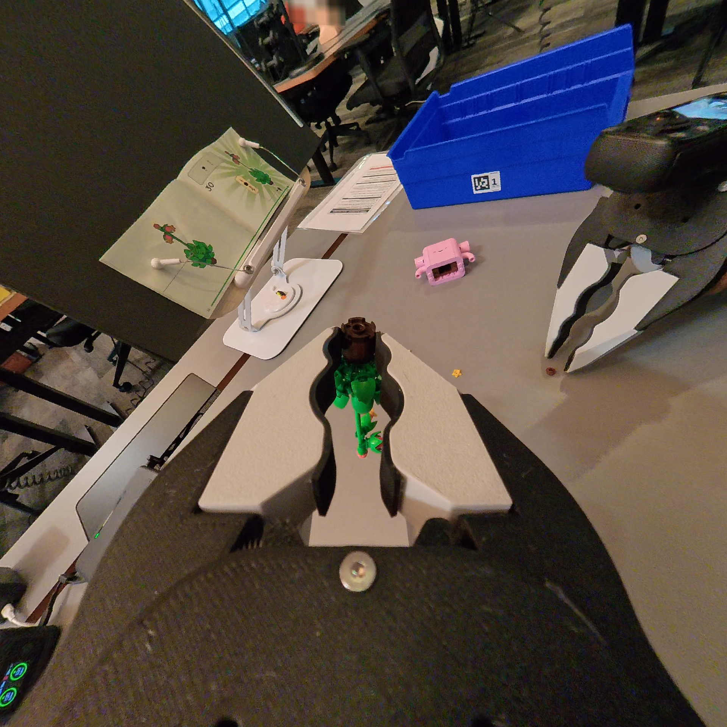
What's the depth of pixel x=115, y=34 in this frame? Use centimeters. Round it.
Its depth is about 33 centimeters.
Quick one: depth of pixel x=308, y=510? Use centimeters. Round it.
Estimated at 7 centimeters.
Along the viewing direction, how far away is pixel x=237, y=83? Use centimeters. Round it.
Pixel x=237, y=83 sits about 43 centimeters away.
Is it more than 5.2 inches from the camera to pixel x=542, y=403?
Yep.
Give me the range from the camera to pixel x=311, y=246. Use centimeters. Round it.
It's about 64 centimeters away.
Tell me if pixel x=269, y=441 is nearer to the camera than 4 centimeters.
Nope.
